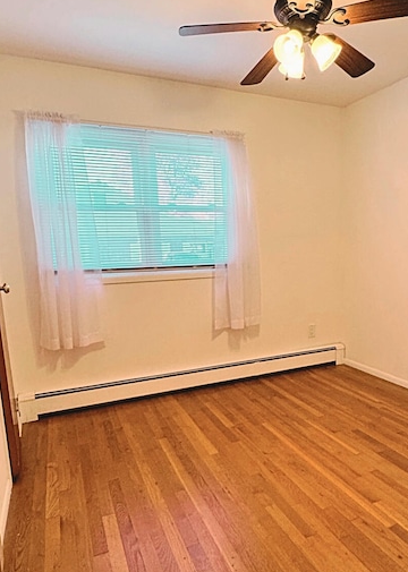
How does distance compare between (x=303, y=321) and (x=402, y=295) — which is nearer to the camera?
(x=402, y=295)

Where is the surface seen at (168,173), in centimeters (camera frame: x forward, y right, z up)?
(325, -26, 86)

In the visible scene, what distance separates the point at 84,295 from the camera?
2998 millimetres

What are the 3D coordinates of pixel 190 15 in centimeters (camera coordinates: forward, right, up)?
(235, -6, 149)

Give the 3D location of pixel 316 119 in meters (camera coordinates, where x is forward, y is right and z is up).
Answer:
(3.73, 1.06, 1.51)

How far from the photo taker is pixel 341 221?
390 cm

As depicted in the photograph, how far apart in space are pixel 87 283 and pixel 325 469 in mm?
2062

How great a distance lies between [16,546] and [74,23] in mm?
2703

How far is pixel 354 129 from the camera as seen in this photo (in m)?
3.67

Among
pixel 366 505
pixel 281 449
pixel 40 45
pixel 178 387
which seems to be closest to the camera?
pixel 366 505

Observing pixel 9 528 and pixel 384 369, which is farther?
pixel 384 369

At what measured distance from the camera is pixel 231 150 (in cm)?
338

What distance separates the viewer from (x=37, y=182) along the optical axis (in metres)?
2.88

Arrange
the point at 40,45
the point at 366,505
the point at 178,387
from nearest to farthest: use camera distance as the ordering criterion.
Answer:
the point at 366,505 < the point at 40,45 < the point at 178,387

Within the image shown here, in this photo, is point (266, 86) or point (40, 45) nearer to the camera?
point (40, 45)

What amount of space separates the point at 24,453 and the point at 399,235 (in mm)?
3181

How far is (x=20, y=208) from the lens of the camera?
2.93 m

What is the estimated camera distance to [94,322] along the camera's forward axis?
3.04 meters

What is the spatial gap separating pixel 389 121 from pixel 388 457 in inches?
104

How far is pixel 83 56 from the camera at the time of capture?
9.45ft

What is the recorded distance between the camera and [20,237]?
295 centimetres

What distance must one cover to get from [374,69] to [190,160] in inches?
59.7

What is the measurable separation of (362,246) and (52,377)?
288cm
